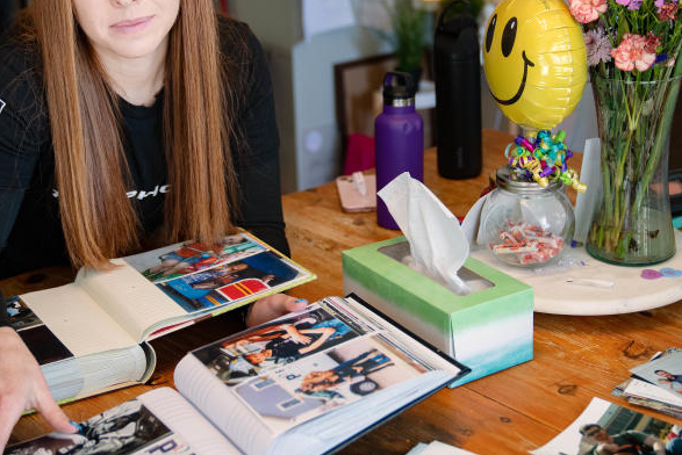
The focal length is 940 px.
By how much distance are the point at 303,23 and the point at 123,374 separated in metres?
2.43

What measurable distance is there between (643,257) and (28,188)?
2.92ft

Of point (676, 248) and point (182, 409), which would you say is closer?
point (182, 409)

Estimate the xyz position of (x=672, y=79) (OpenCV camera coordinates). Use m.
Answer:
(0.42, -0.19, 1.15)

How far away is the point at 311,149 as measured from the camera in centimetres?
356

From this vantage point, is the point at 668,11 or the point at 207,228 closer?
the point at 668,11

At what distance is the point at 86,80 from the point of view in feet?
4.39

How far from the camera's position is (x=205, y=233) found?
4.49ft

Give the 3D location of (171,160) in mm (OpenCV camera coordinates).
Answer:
(-256, -102, 1435)

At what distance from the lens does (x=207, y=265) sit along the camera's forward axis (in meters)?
1.26

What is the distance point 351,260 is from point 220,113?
37 cm

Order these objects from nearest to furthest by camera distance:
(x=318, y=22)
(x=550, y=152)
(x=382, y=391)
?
1. (x=382, y=391)
2. (x=550, y=152)
3. (x=318, y=22)

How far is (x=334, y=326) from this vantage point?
1075 millimetres

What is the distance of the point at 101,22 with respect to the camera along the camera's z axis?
1.27 meters

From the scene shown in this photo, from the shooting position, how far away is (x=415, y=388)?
0.97m

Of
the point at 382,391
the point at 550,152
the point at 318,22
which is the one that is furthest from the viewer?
the point at 318,22

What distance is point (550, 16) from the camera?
1.14m

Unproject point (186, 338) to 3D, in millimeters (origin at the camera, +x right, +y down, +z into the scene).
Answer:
(-199, 143, 1232)

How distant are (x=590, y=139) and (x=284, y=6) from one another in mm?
2275

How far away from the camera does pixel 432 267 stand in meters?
1.12

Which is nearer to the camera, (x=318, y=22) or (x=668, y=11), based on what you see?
(x=668, y=11)

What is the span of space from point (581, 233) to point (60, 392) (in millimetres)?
724

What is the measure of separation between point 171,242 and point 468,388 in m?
0.58
